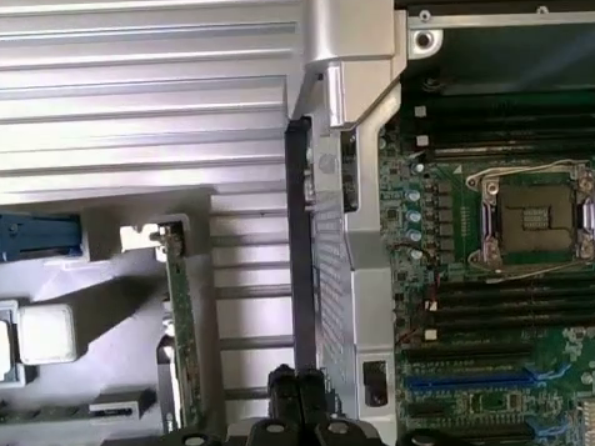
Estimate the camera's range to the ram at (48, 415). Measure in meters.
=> roughly 0.34 metres
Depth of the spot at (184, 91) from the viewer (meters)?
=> roughly 0.37 metres
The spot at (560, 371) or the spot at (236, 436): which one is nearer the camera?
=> the spot at (236, 436)
